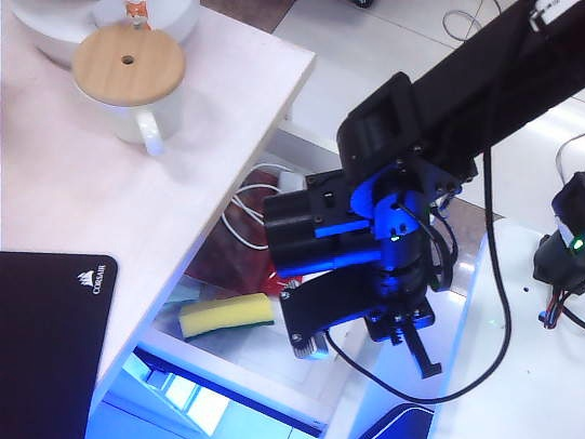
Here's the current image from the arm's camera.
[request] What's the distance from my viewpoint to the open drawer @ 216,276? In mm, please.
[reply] 627 mm
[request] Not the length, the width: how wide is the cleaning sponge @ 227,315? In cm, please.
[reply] 3.6 cm
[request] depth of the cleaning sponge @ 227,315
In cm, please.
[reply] 56.3 cm
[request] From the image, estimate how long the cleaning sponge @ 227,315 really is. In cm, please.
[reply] 10.4 cm
